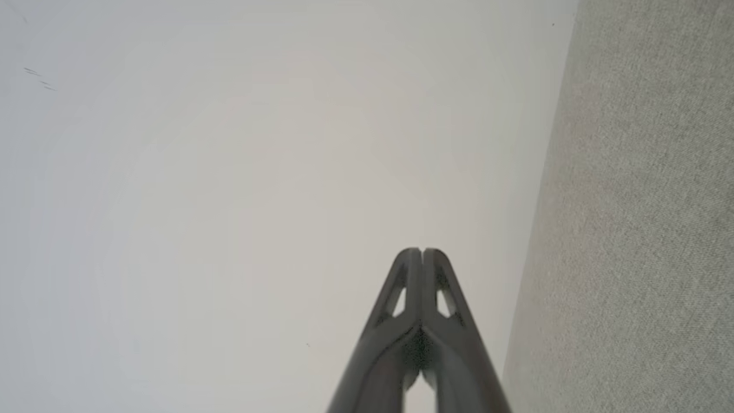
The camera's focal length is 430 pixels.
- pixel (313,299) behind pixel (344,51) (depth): 16 centimetres.
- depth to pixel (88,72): 57 centimetres.
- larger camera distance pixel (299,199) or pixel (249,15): Pixel (299,199).
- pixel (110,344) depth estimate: 79 centimetres.
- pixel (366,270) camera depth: 70 centimetres.
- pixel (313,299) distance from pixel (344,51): 39 centimetres.
